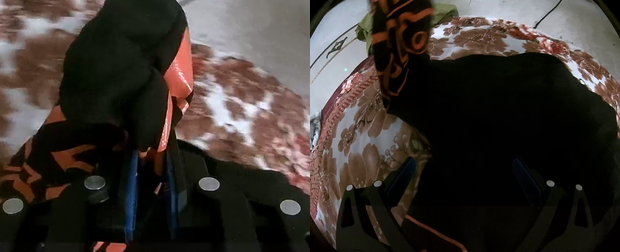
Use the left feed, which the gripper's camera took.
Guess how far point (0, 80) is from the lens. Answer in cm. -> 38.1
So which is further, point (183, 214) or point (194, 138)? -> point (194, 138)
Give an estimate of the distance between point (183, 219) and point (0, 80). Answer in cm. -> 41.6
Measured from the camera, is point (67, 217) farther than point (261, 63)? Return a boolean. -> False
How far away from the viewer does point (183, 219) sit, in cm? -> 7.3
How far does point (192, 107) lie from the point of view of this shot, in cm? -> 62.1
